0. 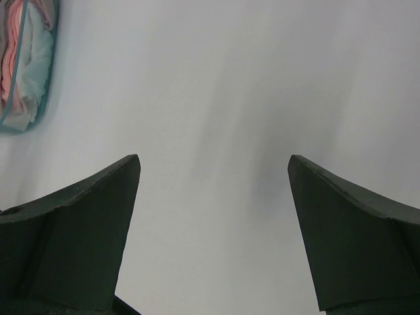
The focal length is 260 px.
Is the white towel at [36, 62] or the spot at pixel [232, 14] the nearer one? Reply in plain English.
It looks like the spot at pixel [232, 14] is nearer.
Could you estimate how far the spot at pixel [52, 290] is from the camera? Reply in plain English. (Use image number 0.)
About 7.3 cm from the camera.
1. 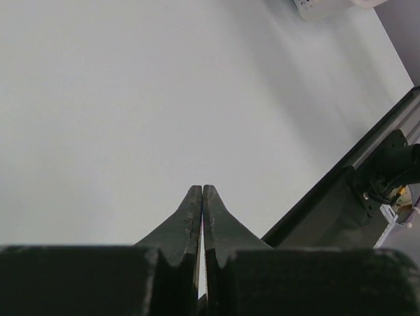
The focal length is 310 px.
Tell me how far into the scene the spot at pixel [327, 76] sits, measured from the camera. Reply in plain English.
Roughly 52.6 cm.
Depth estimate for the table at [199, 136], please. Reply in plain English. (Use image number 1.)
36.9 cm, roughly.
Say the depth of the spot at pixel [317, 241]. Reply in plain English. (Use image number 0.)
It's roughly 11.4 cm from the lens.
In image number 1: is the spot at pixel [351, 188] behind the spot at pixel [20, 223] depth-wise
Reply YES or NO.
YES.
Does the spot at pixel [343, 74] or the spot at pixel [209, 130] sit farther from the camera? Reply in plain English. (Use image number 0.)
I think the spot at pixel [209, 130].
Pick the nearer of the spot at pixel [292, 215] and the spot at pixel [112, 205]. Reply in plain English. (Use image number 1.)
The closer one is the spot at pixel [112, 205].
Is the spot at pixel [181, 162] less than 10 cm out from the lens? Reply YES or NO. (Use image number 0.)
NO.
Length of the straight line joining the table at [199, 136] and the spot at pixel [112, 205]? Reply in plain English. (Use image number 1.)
Estimated: 12.8 cm.
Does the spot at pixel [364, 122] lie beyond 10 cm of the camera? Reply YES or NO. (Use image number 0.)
YES.
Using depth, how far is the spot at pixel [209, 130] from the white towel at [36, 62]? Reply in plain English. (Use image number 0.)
Roughly 33.2 cm in a straight line.
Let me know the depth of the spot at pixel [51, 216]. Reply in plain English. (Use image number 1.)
The spot at pixel [51, 216] sits about 27.2 cm away.
